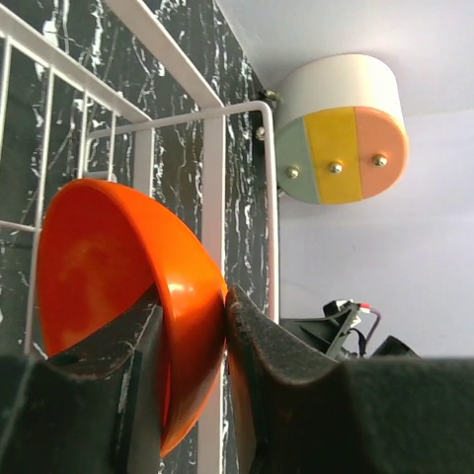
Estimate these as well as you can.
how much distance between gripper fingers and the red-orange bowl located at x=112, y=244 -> 5.6 cm
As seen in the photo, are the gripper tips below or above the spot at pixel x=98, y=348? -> above
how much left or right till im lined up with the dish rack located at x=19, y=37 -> 8.2 cm left
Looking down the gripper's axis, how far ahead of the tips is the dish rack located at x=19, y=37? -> 9.9 cm
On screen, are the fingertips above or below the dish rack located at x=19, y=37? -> below
